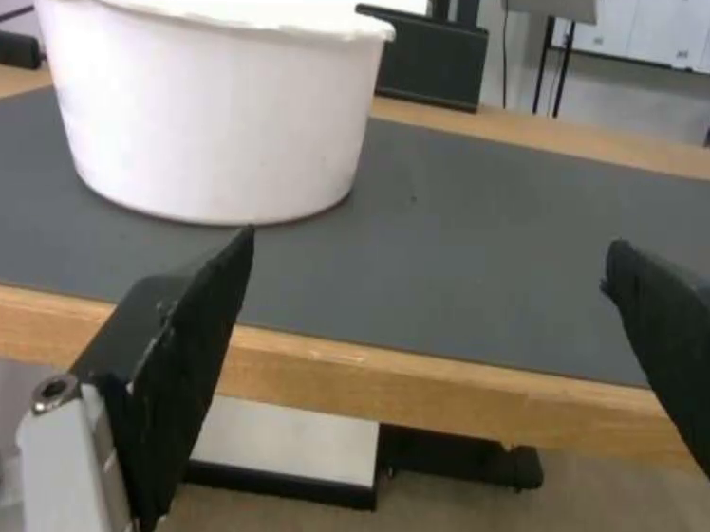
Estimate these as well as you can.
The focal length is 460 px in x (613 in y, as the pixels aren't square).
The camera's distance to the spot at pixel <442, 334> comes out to 22.7 centimeters.
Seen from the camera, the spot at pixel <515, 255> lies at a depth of 30.3 centimeters.
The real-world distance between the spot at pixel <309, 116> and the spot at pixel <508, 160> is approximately 29.3 centimeters.
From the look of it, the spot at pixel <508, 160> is 48.7 centimeters from the camera.
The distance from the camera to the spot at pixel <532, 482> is 122.9 centimeters.
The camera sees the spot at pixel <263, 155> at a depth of 26.2 centimeters.
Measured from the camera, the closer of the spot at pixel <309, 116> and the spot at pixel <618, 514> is the spot at pixel <309, 116>.
